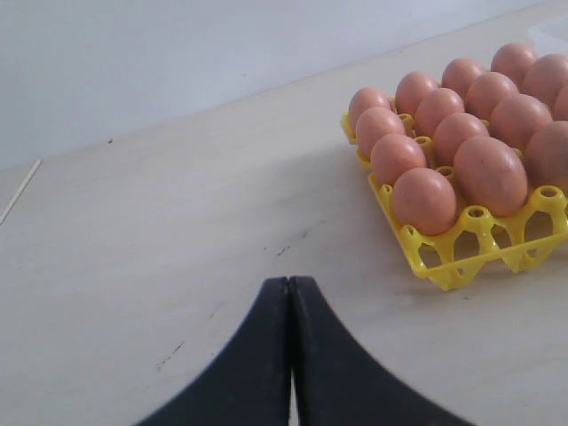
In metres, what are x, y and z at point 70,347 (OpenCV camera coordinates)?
(-0.169, 0.123, 0.352)

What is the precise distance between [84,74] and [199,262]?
1.272ft

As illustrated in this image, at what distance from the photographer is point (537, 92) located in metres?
0.351

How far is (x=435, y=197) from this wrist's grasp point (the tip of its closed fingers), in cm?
19.3

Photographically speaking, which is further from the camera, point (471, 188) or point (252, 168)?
point (252, 168)

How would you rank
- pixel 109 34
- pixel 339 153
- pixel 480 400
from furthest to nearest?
pixel 109 34 > pixel 339 153 > pixel 480 400

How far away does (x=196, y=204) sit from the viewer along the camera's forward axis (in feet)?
1.531

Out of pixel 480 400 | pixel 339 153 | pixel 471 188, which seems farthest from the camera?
pixel 339 153

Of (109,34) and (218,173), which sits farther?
(109,34)

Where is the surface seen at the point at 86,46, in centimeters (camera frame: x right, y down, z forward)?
(-26.8, -20.1, 60.4)

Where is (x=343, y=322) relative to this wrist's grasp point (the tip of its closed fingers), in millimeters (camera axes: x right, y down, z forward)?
(40, 57, 181)

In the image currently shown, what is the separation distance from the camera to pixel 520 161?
0.296 metres

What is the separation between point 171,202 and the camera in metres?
0.484

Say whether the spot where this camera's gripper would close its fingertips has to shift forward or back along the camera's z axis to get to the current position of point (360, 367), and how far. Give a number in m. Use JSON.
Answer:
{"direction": "back", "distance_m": 0.045}

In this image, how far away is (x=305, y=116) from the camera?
57.1 centimetres

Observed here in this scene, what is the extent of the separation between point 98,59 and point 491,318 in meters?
0.580

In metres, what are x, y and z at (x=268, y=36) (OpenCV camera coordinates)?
(-0.020, -0.226, 0.633)

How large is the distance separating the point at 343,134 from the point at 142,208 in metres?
0.244

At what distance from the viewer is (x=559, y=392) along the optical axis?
0.783ft

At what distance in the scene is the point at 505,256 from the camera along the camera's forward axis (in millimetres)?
278

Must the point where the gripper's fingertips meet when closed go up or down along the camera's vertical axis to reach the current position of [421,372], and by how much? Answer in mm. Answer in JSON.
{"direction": "down", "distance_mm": 75}

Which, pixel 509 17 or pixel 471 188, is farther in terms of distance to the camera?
pixel 509 17

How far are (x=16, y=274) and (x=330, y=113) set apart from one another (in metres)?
0.398

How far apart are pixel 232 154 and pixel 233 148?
1.6 cm

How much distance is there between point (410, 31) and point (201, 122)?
1.118ft

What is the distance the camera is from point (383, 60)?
0.651 m

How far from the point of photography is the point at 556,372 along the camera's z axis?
9.70 inches
